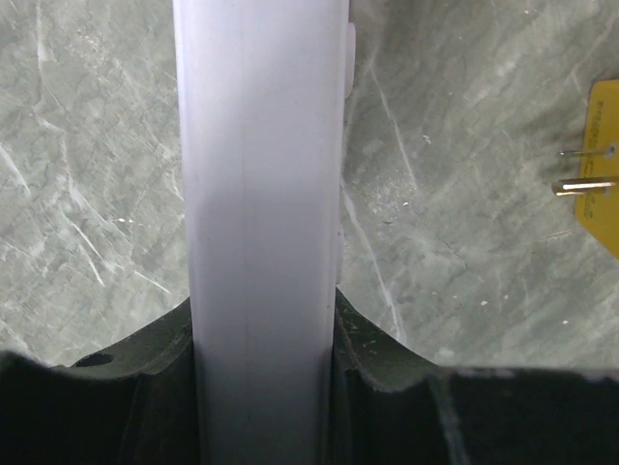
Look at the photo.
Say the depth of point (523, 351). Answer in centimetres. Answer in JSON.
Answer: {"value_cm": 22.4}
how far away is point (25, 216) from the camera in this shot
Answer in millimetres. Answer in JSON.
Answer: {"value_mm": 195}
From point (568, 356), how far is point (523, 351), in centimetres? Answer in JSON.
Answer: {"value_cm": 2.4}
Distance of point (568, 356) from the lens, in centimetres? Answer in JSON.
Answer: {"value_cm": 22.6}
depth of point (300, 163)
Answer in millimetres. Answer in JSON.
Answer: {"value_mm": 77}
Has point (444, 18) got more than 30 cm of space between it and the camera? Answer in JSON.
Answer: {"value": false}
